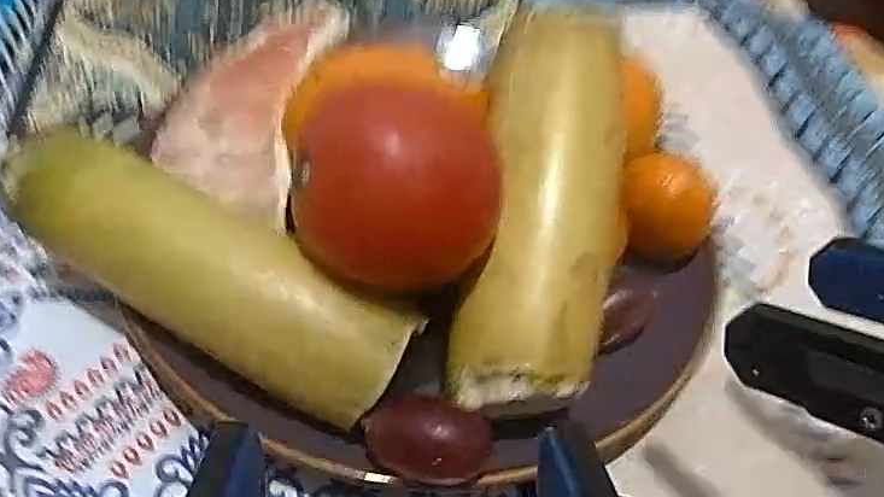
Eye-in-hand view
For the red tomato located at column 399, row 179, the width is 4.6 centimetres.
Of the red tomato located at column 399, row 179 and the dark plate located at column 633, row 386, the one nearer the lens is the red tomato.
